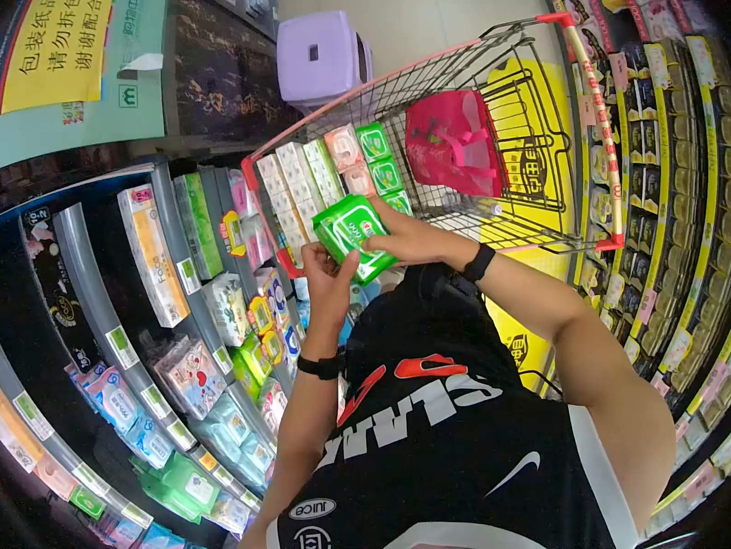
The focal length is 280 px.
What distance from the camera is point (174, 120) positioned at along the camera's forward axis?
412 mm

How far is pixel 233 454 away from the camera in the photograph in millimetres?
610

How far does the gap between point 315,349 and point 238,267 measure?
0.52m

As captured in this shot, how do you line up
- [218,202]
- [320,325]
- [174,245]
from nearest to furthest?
[320,325] < [174,245] < [218,202]

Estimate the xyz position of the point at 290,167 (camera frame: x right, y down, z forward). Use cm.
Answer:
(-19.0, -27.0, 65.5)

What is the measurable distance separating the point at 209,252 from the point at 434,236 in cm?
65.5

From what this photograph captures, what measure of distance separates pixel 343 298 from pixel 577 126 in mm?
1356

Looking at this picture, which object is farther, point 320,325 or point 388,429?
point 320,325

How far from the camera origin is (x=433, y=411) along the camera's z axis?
0.26 metres

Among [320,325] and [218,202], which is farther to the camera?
[218,202]

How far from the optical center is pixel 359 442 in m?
0.27

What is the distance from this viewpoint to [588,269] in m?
1.04

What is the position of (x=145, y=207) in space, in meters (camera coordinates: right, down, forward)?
(-0.451, -0.132, 0.431)

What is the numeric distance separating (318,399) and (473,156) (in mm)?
672

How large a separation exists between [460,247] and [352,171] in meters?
0.55

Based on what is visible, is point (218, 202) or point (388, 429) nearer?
point (388, 429)

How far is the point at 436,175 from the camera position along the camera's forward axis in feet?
2.45

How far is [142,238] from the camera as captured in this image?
1.405ft

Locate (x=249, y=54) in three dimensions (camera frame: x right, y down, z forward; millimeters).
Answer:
(-383, -725, 655)

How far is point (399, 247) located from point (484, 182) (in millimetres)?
450

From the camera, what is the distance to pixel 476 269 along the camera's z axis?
0.36 m

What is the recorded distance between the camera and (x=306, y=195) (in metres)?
0.69

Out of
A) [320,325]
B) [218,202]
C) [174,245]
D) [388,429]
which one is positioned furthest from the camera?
[218,202]
